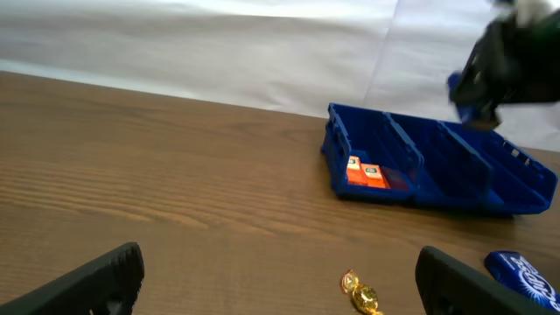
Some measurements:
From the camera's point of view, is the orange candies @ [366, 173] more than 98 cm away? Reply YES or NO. NO
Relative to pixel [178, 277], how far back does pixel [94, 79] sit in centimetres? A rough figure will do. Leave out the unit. 32
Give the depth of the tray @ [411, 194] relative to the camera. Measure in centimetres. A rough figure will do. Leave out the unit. 37
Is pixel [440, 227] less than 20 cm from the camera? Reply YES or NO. NO
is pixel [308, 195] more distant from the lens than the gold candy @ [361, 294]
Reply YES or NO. YES
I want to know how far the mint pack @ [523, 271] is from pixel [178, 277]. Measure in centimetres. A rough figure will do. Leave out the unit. 35
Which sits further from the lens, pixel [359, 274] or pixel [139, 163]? pixel [139, 163]
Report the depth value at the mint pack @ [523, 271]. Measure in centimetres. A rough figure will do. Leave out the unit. 29
